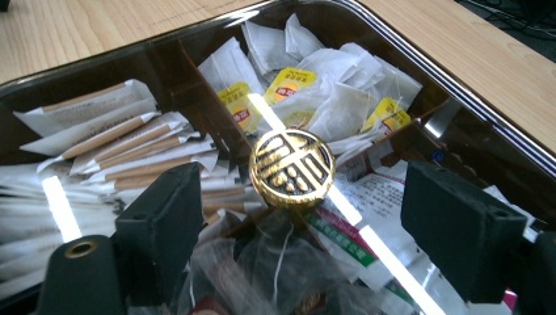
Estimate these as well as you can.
The nearer to the camera, of pixel (33, 70) and pixel (256, 298), is pixel (256, 298).
The nearer to the camera, of pixel (297, 214) and pixel (114, 146), is pixel (297, 214).
The nearer to the camera, of pixel (256, 248) and pixel (95, 101), is pixel (256, 248).
The camera's distance to pixel (377, 244) comes out to thirteen centimetres.
Between pixel (256, 248) and pixel (377, 244), the distance is six centimetres.
A straight line from pixel (297, 214) to pixel (114, 146) would be eleven centimetres long.
